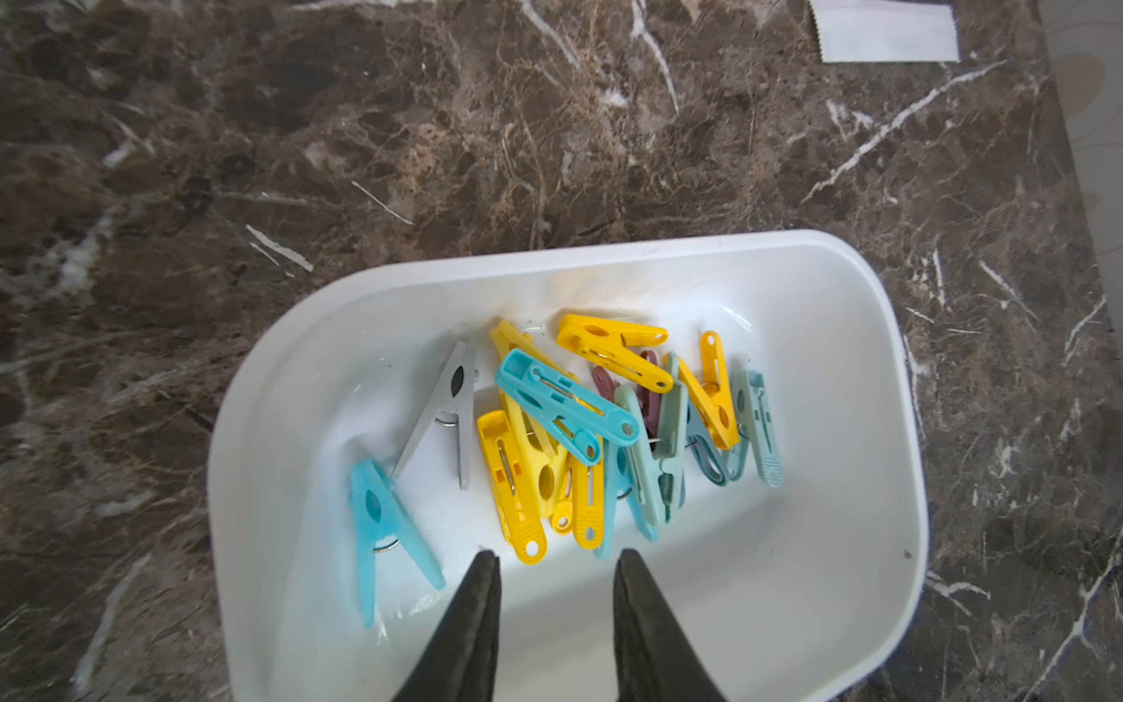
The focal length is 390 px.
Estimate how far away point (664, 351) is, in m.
0.201
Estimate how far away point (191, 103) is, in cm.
14.5
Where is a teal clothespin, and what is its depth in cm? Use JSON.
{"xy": [551, 398], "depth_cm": 14.2}
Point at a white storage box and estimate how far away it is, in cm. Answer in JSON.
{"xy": [789, 571], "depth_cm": 19.7}
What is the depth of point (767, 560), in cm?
20.5
